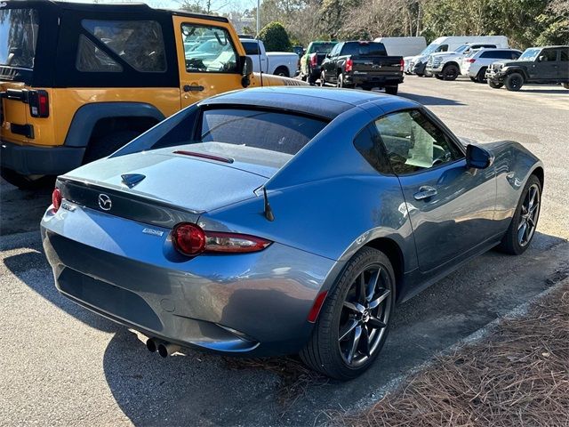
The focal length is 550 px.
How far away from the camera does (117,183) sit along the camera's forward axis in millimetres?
2914

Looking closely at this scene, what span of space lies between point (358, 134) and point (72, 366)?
215 centimetres

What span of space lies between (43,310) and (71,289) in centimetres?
108

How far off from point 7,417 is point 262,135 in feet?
6.84

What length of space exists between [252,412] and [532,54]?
25.4 m

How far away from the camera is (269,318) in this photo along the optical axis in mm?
2602

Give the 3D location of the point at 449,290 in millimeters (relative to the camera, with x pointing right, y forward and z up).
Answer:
(1307, 4363, -609)

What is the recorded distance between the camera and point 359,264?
2928 mm

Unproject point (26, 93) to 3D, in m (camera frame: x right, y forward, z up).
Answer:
(-2.49, 5.31, 1.15)

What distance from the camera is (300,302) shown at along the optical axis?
2645 mm

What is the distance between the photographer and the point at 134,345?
345 cm

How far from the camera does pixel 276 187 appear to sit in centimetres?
276

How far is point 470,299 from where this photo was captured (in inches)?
165

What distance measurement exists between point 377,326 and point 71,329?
1988 mm

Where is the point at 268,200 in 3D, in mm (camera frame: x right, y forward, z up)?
(-76, 2676, 63)

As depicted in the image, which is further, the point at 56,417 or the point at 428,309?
the point at 428,309

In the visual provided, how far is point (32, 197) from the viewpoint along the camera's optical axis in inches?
263

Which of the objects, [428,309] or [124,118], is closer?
[428,309]

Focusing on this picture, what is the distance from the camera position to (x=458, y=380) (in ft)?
9.84

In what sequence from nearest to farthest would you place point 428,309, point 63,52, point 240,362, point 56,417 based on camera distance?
point 56,417
point 240,362
point 428,309
point 63,52

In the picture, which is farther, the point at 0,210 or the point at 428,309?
the point at 0,210

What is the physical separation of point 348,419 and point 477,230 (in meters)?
2.03

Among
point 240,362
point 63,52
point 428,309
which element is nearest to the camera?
point 240,362
